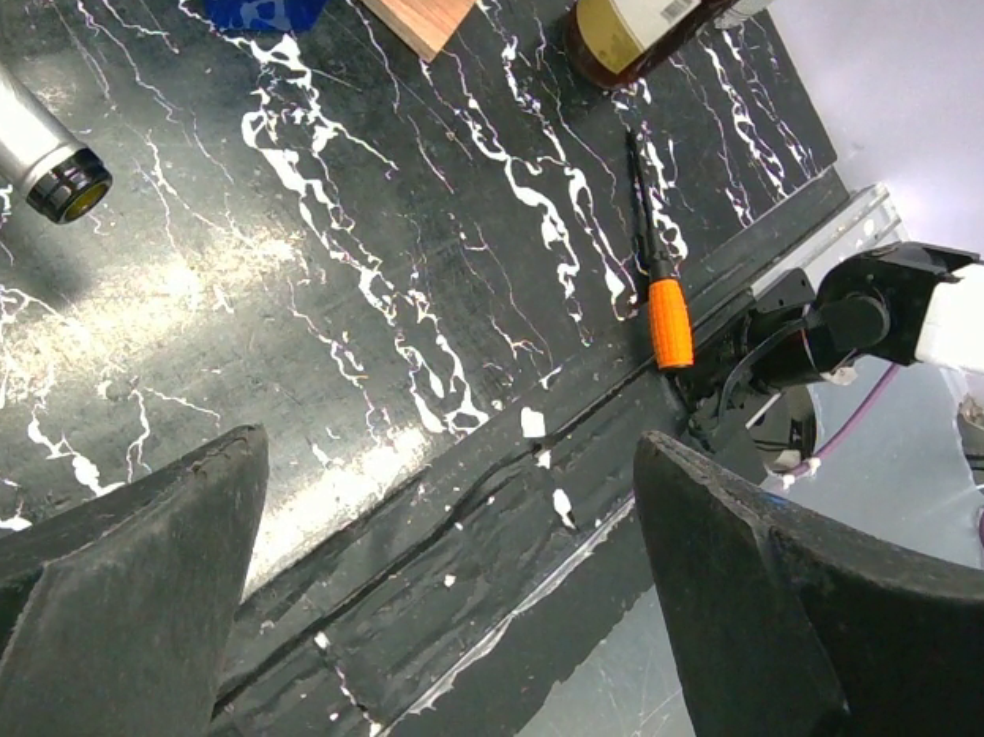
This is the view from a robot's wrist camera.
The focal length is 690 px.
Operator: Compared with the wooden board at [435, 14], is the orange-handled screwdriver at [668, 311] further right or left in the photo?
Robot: Right
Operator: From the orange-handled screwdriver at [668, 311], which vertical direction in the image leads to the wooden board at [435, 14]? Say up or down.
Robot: Up
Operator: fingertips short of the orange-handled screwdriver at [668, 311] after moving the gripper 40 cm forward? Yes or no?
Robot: No
